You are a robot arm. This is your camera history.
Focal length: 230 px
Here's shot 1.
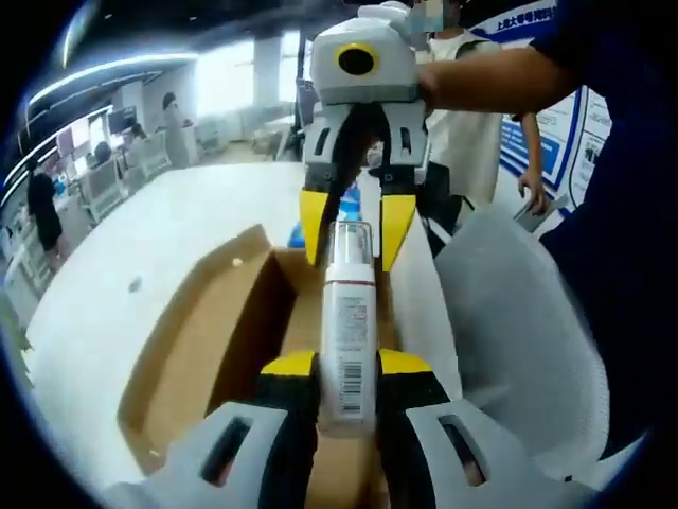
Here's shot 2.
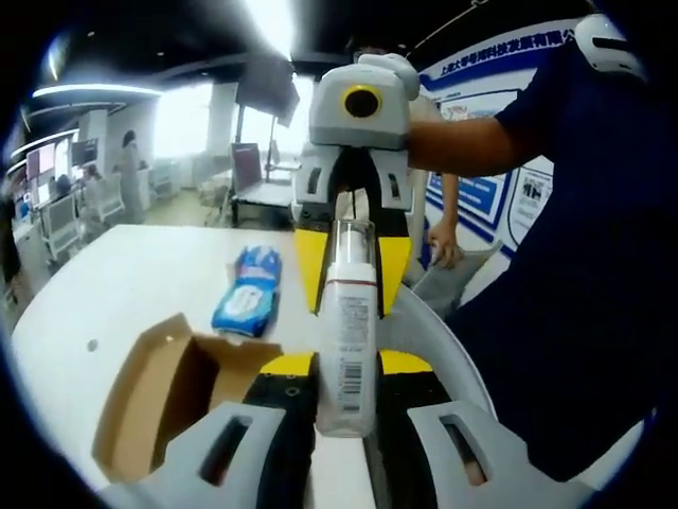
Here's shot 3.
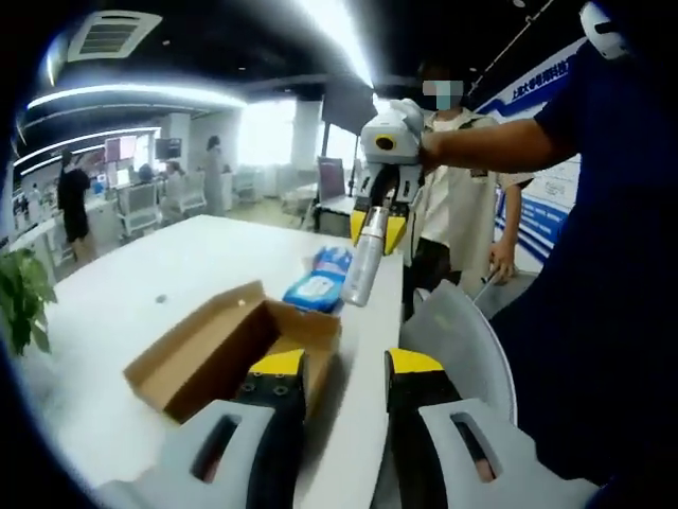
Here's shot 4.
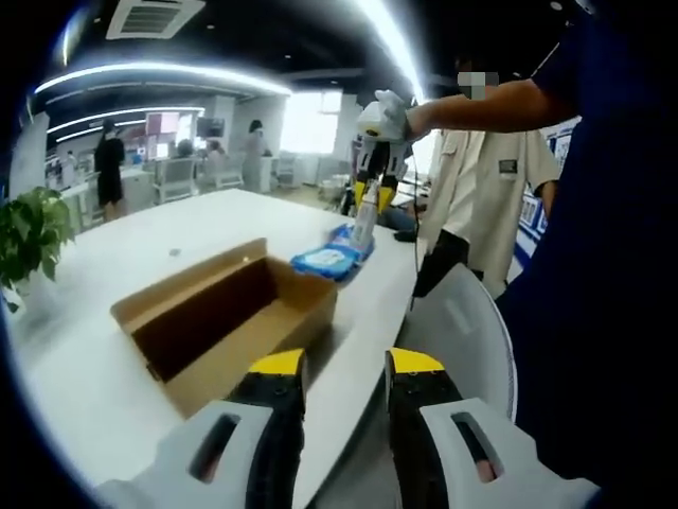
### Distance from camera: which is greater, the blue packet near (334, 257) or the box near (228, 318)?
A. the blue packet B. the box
A. the blue packet

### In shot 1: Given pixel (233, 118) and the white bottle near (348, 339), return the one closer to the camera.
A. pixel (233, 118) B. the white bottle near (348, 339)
B. the white bottle near (348, 339)

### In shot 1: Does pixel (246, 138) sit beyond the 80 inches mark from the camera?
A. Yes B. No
A. Yes

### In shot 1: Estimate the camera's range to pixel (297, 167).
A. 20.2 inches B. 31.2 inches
B. 31.2 inches

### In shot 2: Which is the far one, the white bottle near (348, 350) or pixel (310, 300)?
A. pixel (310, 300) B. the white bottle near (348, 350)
A. pixel (310, 300)

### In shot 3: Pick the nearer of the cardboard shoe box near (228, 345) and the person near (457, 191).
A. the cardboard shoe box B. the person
A. the cardboard shoe box

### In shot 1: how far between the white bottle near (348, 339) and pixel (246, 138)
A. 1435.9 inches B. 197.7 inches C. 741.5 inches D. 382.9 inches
B. 197.7 inches

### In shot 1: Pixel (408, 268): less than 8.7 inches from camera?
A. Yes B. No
B. No

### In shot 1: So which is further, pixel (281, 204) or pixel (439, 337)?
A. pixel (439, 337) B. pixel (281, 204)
B. pixel (281, 204)

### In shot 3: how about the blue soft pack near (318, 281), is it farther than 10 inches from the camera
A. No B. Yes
B. Yes

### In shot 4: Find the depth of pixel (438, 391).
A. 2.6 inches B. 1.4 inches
A. 2.6 inches

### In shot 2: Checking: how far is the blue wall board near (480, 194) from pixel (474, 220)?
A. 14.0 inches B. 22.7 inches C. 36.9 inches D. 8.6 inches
D. 8.6 inches

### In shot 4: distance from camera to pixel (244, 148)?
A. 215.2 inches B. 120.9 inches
B. 120.9 inches

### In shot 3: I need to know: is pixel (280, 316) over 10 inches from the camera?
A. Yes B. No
A. Yes

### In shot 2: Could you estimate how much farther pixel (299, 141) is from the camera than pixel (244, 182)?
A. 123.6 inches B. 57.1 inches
A. 123.6 inches

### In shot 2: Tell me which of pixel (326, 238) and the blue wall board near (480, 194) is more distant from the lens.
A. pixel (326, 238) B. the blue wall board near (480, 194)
B. the blue wall board near (480, 194)

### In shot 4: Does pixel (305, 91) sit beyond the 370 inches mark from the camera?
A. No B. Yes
A. No

